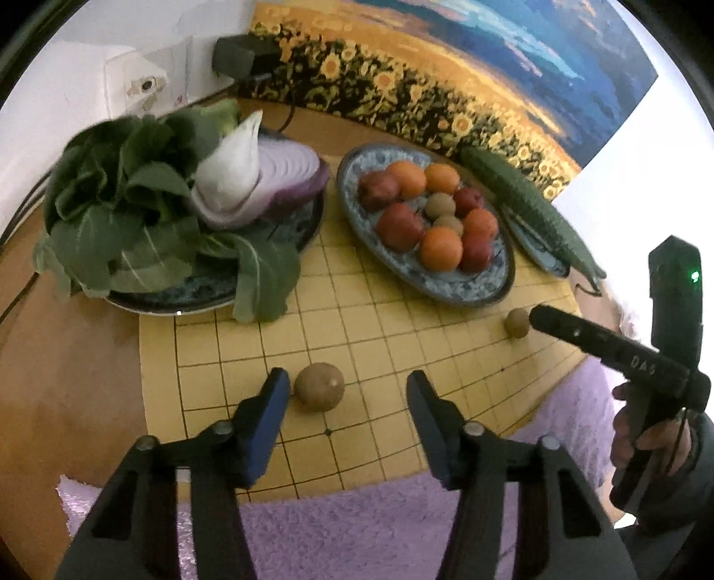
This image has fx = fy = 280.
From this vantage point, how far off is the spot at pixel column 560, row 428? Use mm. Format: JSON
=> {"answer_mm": 170}
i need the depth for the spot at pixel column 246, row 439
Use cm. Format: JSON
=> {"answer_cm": 6.9}
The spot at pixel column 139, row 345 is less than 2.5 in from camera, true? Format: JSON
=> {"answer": false}
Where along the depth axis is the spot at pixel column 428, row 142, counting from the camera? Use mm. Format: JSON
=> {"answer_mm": 301}
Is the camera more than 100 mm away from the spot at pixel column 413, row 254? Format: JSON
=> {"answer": true}
